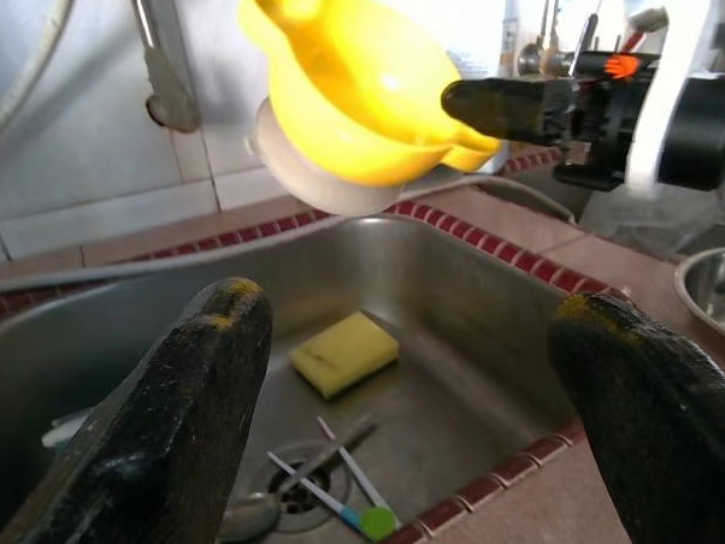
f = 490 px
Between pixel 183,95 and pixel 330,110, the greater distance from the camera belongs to pixel 183,95.
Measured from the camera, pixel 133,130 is 45cm away.
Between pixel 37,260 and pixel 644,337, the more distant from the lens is pixel 37,260.
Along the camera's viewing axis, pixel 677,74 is 19cm out.
